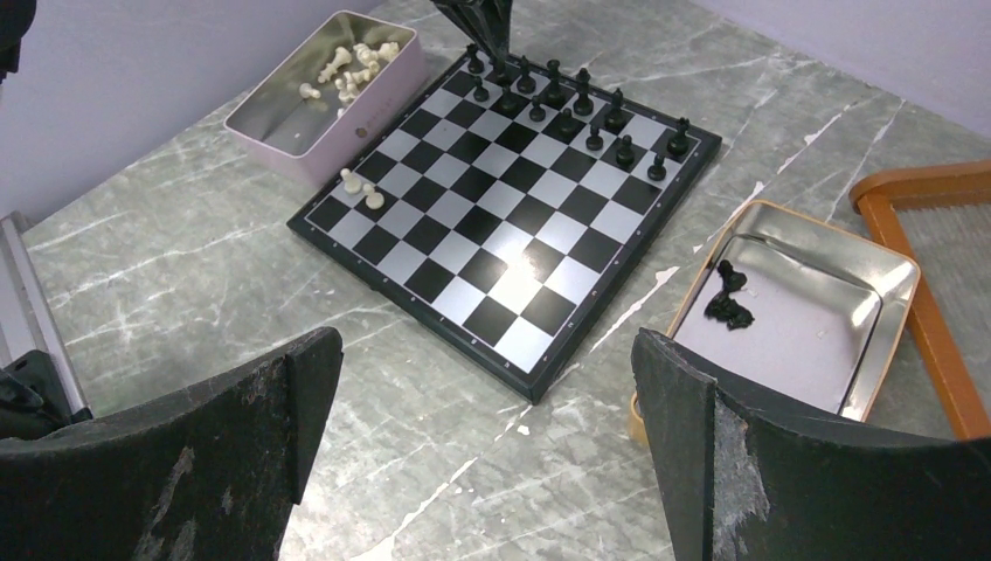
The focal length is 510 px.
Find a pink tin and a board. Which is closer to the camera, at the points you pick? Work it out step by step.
Pink tin: pixel (318, 149), depth ≈ 46.3 cm
Board: pixel (500, 246), depth ≈ 41.8 cm
Compare the depths: 41.8 < 46.3
Closer: board
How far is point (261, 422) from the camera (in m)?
0.102
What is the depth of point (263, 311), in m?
0.440
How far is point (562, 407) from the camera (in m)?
0.364
